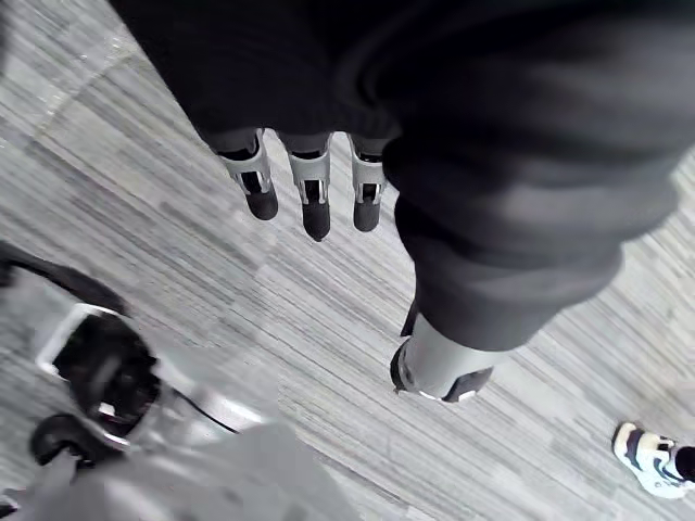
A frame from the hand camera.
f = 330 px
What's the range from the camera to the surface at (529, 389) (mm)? 767 mm
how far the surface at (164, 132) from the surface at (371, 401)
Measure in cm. 60.1 cm
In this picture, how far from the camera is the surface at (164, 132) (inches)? 21.5 in
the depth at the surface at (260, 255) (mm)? 586 mm
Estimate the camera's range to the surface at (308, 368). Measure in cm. 59.9 cm
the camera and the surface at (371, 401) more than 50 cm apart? Yes
